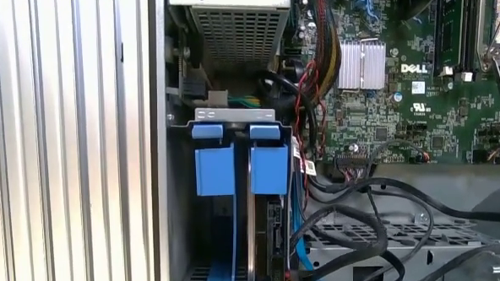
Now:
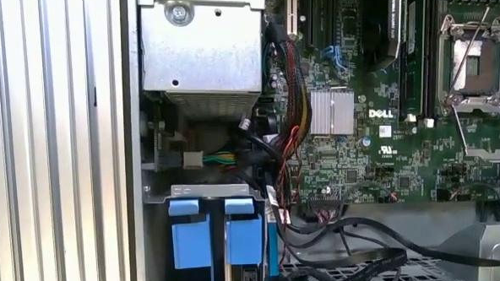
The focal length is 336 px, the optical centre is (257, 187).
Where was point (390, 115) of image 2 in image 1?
[424, 70]
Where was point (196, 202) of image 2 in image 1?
[220, 126]
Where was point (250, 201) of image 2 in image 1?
[276, 127]
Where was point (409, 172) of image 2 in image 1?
[443, 131]
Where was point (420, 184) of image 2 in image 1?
[455, 144]
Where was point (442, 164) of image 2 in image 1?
[479, 124]
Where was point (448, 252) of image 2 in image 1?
[485, 211]
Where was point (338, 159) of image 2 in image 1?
[367, 115]
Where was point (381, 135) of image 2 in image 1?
[413, 91]
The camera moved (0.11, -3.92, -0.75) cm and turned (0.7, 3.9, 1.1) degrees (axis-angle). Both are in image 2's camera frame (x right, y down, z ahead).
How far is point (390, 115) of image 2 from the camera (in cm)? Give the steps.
Match in image 1: (424, 70)
Lens distortion: small
Corrected for the turn = (424, 70) rotated by (-0.7, -3.9, -1.1) degrees = (394, 75)
Parallax in y = 75 - 115 = -40 px
Pixels from centre = 75 - 187 = -112 px
Depth = (focal length * move down - pixels from centre * move ahead) / parallax = (336 * (-3.92) - (-112) * (-0.75)) / (-40) = (-1317.12 - 84) / (-40) = -1401.12 / (-40) = 35.0 cm
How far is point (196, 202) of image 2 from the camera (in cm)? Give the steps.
Match in image 1: (220, 126)
Lens distortion: small
Corrected for the turn = (220, 126) rotated by (-0.7, -3.9, -1.1) degrees = (196, 131)
Parallax in y = 131 - 202 = -71 px
Pixels from centre = 131 - 187 = -56 px
Depth = (focal length * move down - pixels from centre * move ahead) / parallax = (336 * (-3.92) - (-56) * (-0.75)) / (-71) = (-1317.12 - 42) / (-71) = -1359.12 / (-71) = 19.1 cm
